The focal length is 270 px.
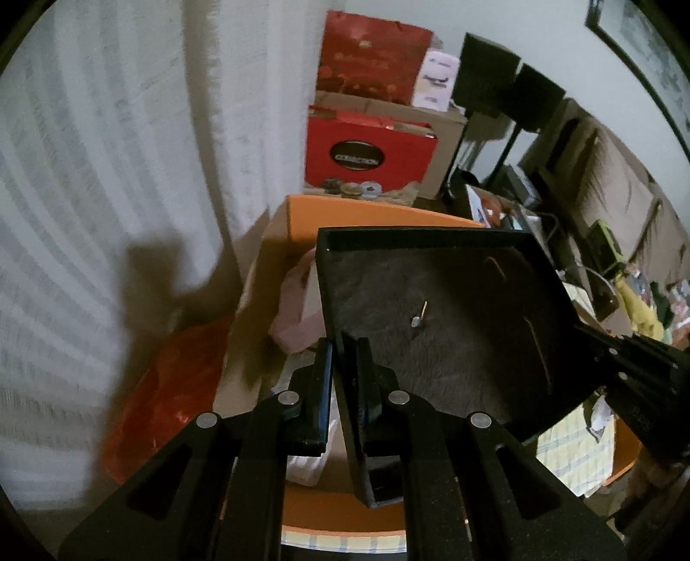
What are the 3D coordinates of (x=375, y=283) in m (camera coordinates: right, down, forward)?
(0.019, 0.003, 0.152)

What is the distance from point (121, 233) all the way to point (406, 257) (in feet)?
0.978

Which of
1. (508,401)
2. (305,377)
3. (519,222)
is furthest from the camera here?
(519,222)

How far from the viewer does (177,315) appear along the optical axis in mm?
370

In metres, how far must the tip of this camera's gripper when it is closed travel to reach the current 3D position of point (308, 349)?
0.130

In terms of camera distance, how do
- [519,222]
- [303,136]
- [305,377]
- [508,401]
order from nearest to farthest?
[305,377] < [508,401] < [303,136] < [519,222]

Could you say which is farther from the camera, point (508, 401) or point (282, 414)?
point (508, 401)

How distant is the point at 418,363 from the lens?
0.131 metres

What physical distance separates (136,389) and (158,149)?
34.0 centimetres

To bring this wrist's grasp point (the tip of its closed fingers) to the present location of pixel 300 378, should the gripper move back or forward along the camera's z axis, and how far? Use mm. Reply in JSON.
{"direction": "back", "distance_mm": 36}

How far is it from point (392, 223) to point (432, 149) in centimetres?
33.6

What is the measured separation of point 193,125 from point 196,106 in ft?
0.070

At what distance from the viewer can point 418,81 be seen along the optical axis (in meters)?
0.483

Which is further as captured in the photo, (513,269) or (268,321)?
(268,321)

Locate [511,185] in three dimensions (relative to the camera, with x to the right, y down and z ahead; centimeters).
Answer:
(69.2, -37.8, 88.9)

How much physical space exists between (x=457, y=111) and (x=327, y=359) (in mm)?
729

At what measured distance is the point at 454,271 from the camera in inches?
6.38

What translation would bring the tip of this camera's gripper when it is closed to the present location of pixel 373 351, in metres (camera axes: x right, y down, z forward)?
(0.016, 0.003, 0.002)

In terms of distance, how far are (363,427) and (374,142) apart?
1.783 feet

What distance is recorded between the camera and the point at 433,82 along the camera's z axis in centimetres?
47.9

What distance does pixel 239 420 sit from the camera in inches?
2.78

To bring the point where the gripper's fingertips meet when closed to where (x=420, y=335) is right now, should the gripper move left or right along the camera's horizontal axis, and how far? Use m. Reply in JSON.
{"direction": "right", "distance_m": 0.043}

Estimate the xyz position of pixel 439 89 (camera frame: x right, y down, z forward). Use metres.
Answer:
(0.232, -0.452, 0.494)

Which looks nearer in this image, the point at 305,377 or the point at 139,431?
the point at 305,377

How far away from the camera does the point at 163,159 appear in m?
0.188

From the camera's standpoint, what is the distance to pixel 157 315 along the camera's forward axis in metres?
0.331

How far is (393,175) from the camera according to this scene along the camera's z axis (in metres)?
0.575
